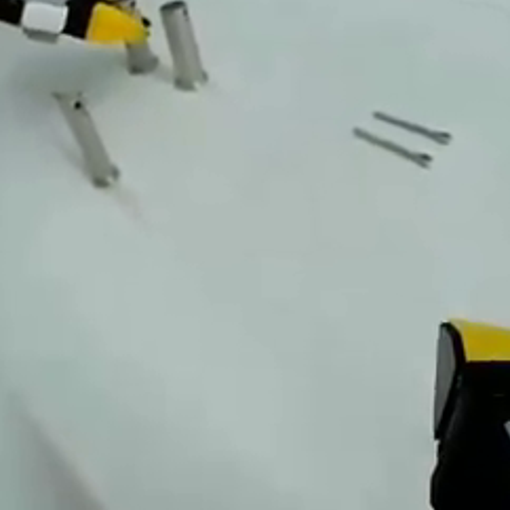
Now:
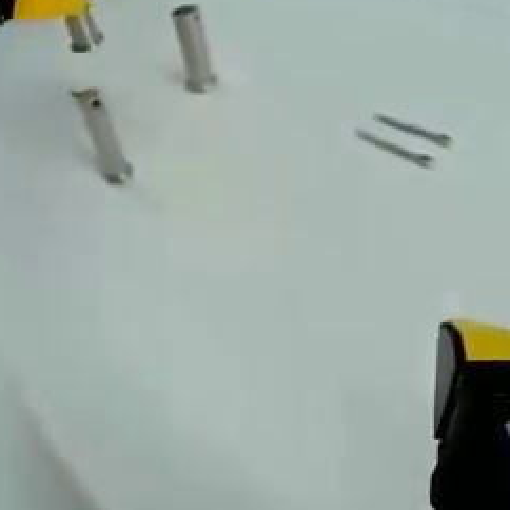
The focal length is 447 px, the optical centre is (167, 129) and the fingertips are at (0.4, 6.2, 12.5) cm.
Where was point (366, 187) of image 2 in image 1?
[362, 188]
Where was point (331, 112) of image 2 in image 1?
[327, 110]
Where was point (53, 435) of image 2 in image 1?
[53, 433]
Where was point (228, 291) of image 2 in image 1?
[219, 300]
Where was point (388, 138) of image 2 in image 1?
[387, 136]
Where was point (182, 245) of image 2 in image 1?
[171, 251]
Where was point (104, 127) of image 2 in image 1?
[87, 130]
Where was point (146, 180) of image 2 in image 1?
[134, 182]
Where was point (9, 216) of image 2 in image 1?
out of view
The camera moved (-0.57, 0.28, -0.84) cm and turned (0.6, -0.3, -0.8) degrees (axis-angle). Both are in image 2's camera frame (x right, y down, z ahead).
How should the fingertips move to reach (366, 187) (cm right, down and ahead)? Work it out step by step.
In image 1: (362, 188)
Lens distortion: too large to triangulate
Depth by eye ≈ 22.6 cm
Right of the camera ≈ 10.9 cm
Down from the camera ≈ 3.2 cm
From the fingertips = (right, down, depth) - fingertips = (10.9, 3.2, 22.6) - (0.4, 6.2, 12.5) = (10.5, -3.0, 10.1) cm
Would closing now pinch that exact spot? no
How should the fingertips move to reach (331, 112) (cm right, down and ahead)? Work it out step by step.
In image 1: (327, 110)
Lens distortion: small
Corrected for the turn = (327, 110) rotated by (-0.6, 0.3, 0.8) degrees = (330, 117)
Shift in y = 117 - 112 = 5 px, too small to triangulate
Depth by eye ≈ 28.5 cm
Right of the camera ≈ 11.0 cm
Down from the camera ≈ -1.1 cm
From the fingertips = (right, down, depth) - fingertips = (11.0, -1.1, 28.5) - (0.4, 6.2, 12.5) = (10.6, -7.3, 16.0) cm
Would closing now pinch that exact spot? no
